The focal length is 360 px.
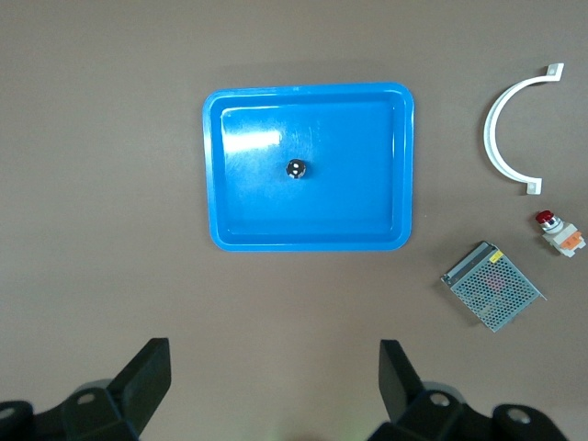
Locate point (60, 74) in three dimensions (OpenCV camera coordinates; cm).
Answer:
(-40.6, -25.6, 60.5)

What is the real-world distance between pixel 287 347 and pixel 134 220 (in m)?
0.363

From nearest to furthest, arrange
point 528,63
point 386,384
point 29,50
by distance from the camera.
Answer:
point 386,384
point 528,63
point 29,50

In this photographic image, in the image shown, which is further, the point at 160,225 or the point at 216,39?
the point at 160,225

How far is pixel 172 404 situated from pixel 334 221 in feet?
1.596

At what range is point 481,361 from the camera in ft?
2.104

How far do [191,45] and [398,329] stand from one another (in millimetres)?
604

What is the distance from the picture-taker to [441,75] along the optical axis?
22.18 inches

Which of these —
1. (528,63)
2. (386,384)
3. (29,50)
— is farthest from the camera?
(29,50)

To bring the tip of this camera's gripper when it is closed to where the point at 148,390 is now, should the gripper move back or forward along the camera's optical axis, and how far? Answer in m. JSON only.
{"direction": "back", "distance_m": 0.035}

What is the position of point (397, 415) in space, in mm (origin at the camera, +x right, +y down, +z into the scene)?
(33, 63, 117)

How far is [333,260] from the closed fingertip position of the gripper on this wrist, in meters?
0.469

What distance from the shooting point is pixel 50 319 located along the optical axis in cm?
68.7

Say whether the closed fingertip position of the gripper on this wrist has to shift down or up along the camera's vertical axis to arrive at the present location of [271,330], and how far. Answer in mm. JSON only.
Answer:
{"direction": "down", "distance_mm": 134}

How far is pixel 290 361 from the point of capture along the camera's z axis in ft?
2.189

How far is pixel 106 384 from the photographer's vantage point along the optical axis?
0.118 metres

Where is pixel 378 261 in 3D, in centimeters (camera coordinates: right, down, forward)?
(14.3, 6.4, 62.3)

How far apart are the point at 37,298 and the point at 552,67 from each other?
97.8 centimetres

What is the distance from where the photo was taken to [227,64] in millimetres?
583

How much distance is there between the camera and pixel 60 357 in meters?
0.701

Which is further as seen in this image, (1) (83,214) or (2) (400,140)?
(1) (83,214)

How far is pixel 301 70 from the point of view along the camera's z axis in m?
0.577

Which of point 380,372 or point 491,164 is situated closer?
point 380,372

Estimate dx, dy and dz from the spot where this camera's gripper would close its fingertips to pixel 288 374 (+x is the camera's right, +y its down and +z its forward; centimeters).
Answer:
(-0.7, 22.2, 50.8)

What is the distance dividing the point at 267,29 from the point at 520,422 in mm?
610

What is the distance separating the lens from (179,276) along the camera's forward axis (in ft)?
2.143

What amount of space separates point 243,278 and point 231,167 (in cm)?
19.9
